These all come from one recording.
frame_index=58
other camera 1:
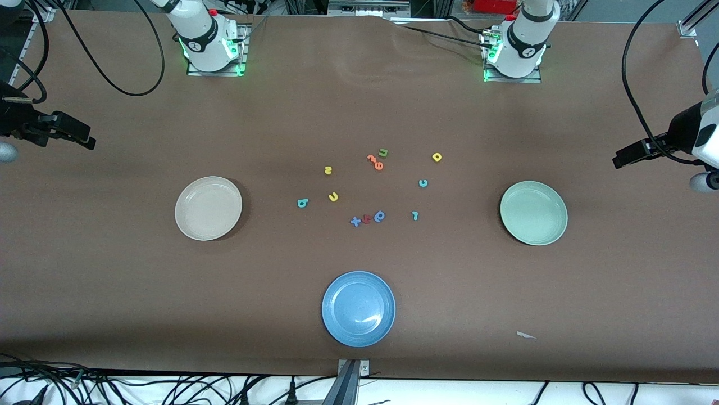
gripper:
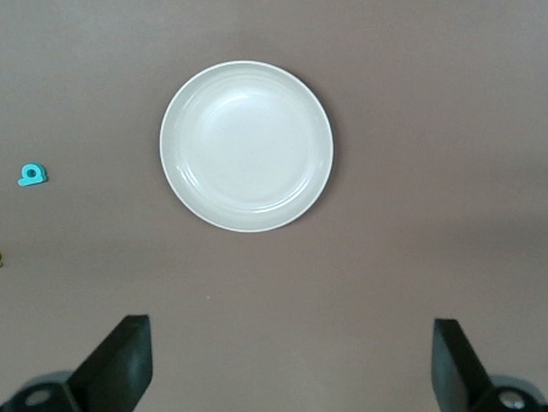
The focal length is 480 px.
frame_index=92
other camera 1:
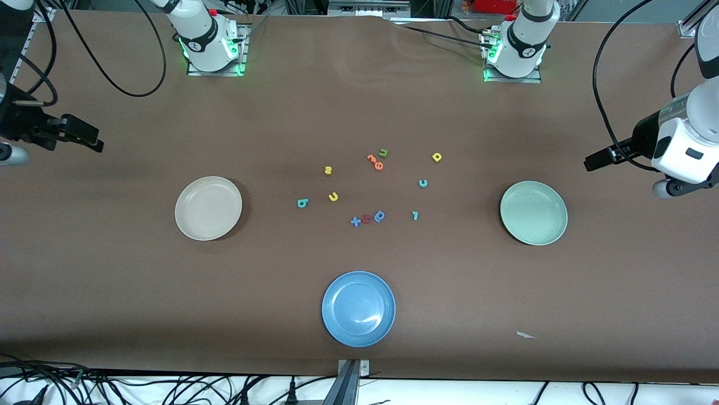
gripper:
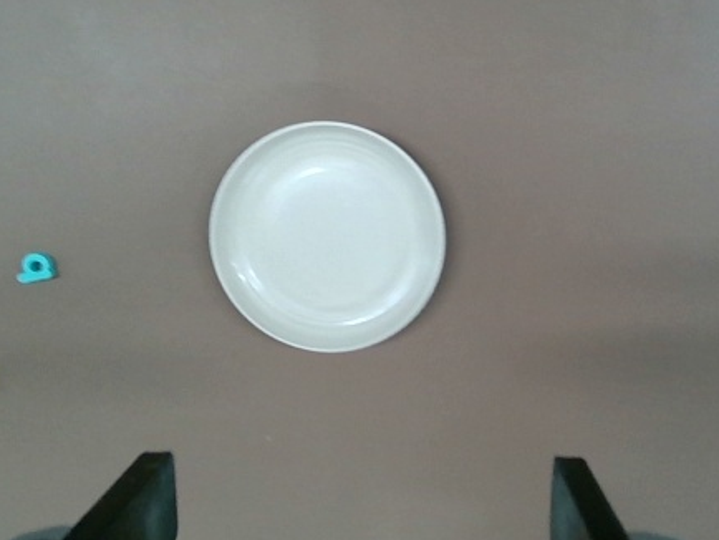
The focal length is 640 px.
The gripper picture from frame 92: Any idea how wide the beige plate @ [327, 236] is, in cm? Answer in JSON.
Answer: {"answer_cm": 20.2}
